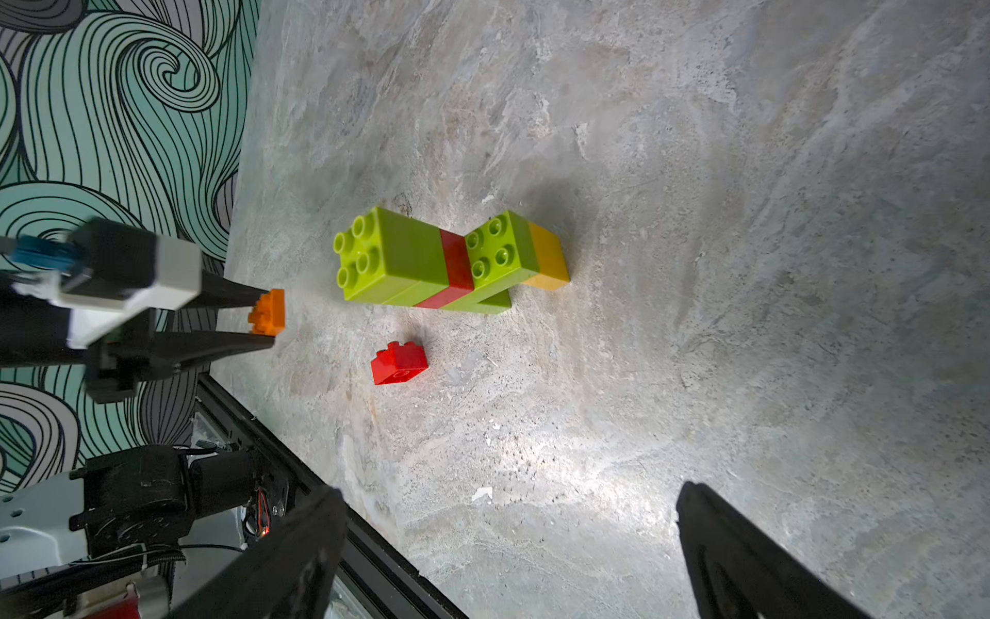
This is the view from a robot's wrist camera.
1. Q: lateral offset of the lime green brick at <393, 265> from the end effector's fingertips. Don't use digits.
Two inches left.
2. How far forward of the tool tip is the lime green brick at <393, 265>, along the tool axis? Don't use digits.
Three inches.
